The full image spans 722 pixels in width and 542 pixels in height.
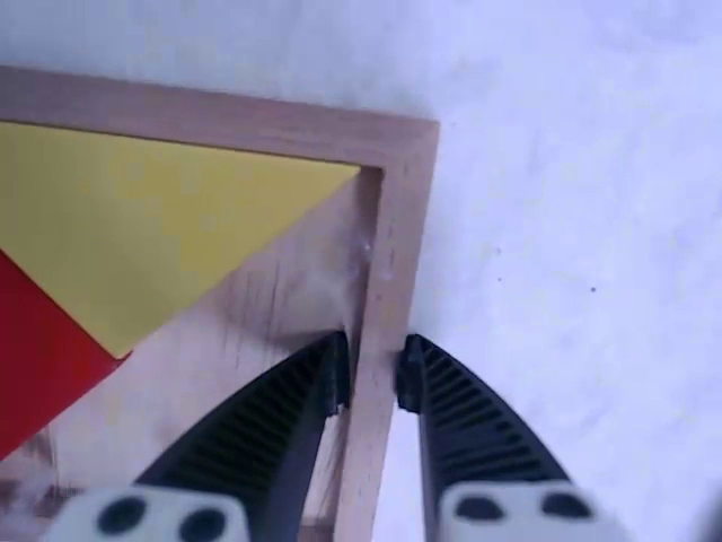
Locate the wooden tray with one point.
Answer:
(394,226)

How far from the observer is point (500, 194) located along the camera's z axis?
0.398 feet

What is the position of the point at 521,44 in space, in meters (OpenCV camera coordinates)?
(0.036, -0.047, 0.110)

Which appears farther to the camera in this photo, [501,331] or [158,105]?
[501,331]

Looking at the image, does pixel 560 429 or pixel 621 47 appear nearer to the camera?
pixel 621 47

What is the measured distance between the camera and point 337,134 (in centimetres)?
10.7

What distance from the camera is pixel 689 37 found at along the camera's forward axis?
110 millimetres

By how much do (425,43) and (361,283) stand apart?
0.182 ft

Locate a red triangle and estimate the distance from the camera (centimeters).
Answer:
(34, 360), 12.3 centimeters

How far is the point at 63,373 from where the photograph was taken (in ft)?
0.412

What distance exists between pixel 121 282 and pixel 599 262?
11.6cm

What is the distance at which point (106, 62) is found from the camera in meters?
0.111

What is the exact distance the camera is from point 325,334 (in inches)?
5.08

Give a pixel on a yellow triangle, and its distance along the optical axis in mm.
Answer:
(147, 215), 115 mm

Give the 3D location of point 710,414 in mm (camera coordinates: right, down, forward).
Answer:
(100, 43, 144)

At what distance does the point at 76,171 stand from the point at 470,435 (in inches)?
3.83

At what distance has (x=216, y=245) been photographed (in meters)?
0.117

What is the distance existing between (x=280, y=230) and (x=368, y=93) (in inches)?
1.44

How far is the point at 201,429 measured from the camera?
9.3 centimetres
